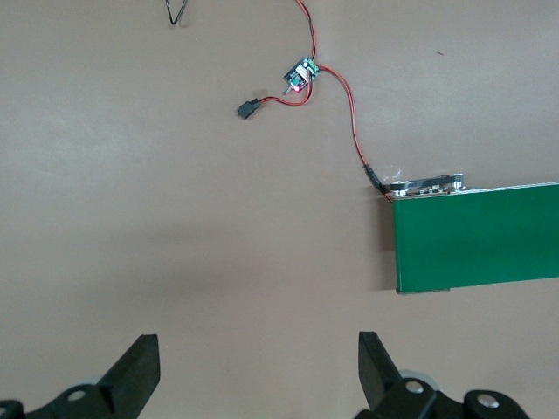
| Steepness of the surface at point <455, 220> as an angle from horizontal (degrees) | 2° |
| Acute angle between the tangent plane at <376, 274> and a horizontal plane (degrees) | 0° |
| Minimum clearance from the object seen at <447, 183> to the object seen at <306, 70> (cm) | 20cm |
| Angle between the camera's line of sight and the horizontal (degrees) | 81° |
